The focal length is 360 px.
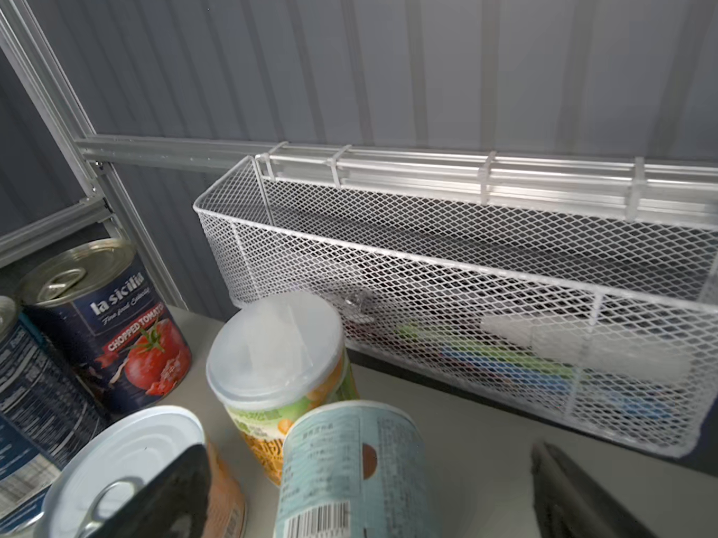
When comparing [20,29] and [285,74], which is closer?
[285,74]

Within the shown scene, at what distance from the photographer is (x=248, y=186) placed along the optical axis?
391 mm

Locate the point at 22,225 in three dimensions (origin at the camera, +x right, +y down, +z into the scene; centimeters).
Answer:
(-52.4, -6.5, 57.7)

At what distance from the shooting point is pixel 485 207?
28.3cm

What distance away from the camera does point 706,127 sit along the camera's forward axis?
208 mm

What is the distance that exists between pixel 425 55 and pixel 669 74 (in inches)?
6.21

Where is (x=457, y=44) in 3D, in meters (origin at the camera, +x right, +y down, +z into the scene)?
(0.073, -0.155, 0.255)

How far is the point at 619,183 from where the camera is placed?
227mm

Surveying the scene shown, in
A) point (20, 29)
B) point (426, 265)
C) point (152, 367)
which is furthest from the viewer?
point (20, 29)

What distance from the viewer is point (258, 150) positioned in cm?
40.1

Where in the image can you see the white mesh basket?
[488, 304]

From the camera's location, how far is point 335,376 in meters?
0.19

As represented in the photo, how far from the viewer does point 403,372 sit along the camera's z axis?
279 millimetres

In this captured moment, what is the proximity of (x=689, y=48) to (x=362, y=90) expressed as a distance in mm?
224

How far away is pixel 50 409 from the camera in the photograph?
22.4 cm

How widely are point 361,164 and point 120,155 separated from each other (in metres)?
0.43

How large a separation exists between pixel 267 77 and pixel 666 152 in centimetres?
34.5

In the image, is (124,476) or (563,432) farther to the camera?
(563,432)
